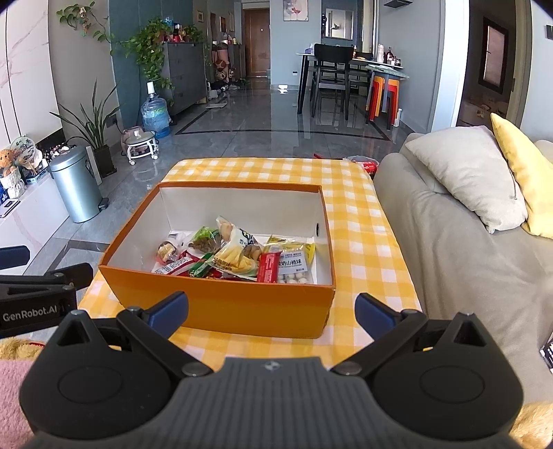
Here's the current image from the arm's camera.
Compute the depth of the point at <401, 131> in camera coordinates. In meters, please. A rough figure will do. 2.39 m.
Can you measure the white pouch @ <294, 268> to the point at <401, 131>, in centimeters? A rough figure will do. Roughly 268 cm in a straight line.
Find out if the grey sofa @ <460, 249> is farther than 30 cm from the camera yep
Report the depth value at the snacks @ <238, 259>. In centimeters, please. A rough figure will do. Roughly 36 cm.
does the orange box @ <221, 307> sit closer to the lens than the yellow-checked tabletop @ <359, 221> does yep
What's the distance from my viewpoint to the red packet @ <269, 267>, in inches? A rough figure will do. Its depth is about 14 in.
